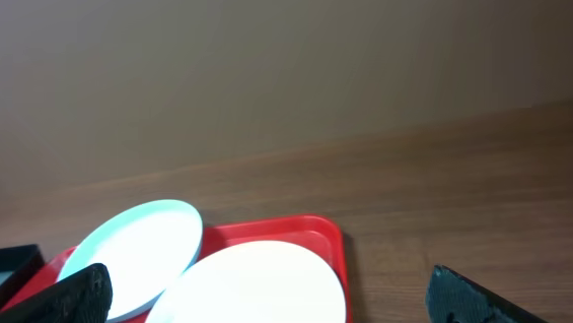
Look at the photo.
- Please tell me the depth of the white plate at 251,293 as seen from the camera. A rough figure will do. Reply in plain English.
- About 0.33 m from the camera.
- Check if the back blue plate at 135,252 is closer to camera than point 541,225.
- no
- How far from the camera would you say point 62,9 is? A rough figure will do. Reply in plain English.
- Looks like 0.55 m.
- whats closer to the camera point 176,159 or point 341,223
Reply in plain English.
- Point 341,223 is the nearer one.
